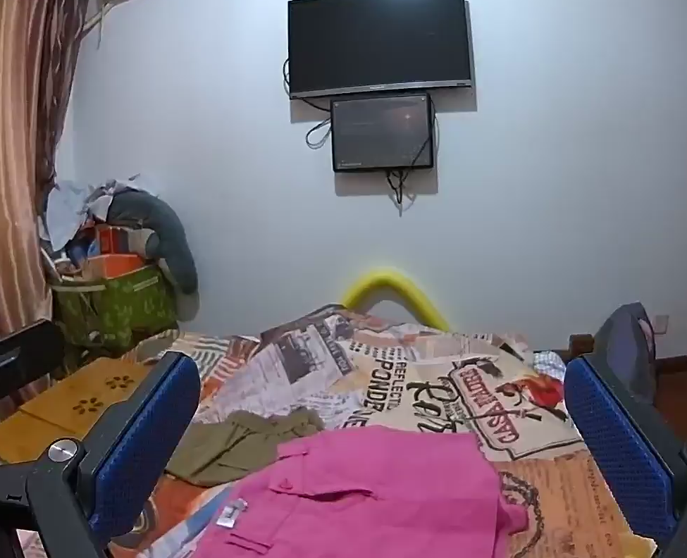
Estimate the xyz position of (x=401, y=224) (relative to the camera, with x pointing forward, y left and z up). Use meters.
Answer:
(1.736, -0.235, 0.220)

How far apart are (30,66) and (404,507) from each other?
93.86 inches

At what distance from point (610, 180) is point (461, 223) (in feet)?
2.165

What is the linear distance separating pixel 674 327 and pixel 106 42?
3.230m

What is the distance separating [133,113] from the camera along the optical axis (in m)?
1.918

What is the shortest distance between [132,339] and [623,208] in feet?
6.977

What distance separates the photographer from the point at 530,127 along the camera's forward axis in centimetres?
151.9

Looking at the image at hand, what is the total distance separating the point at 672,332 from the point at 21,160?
10.244ft

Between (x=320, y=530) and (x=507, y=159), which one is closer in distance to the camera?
(x=320, y=530)

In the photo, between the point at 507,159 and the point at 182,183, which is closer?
the point at 507,159

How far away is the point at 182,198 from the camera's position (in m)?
1.944

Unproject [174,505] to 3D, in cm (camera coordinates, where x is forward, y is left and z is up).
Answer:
(54.5, 25.3, -33.7)

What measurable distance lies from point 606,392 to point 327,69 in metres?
1.722

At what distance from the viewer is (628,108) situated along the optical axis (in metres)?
1.393

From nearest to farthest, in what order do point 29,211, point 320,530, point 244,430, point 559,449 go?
point 320,530 < point 559,449 < point 244,430 < point 29,211

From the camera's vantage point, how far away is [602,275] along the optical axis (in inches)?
62.41

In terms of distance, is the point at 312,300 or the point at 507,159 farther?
the point at 312,300

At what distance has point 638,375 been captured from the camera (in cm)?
133.7

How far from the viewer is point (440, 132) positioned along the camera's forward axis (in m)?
1.609

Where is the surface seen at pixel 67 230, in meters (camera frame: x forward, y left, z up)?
(1.788, 1.337, 0.197)

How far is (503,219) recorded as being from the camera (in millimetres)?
1633

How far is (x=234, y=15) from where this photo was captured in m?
1.683

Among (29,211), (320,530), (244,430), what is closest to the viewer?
(320,530)
